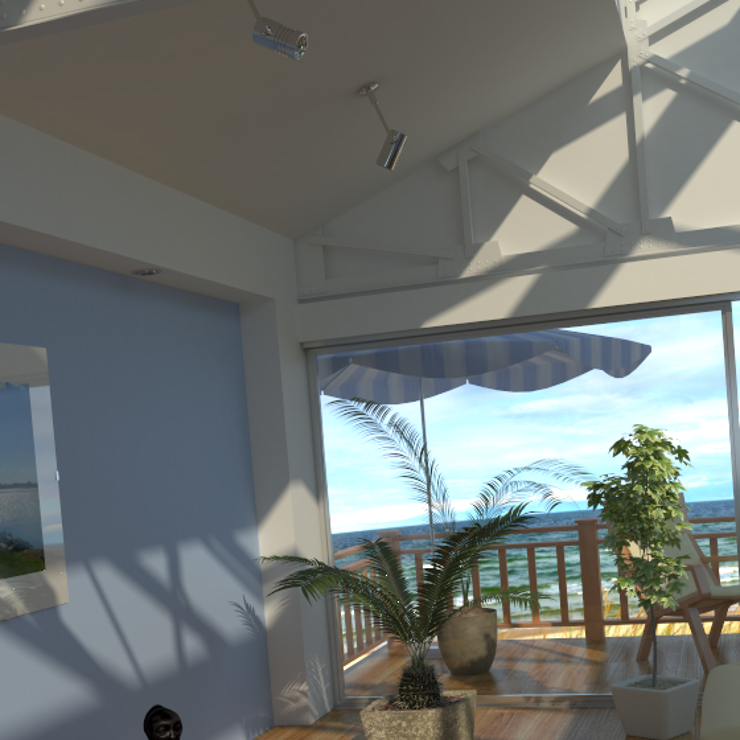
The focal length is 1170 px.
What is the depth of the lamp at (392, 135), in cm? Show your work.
Edges: (368, 82), (392, 170)
Actual size ≈ 37.5 cm
Size in the image = √((392 − 368)² + (170 − 82)²) = 91 px
Distance from the camera = focal length × actual size ÷ size in the image = 1170 × 37.5 ÷ 91 = 482.1 cm
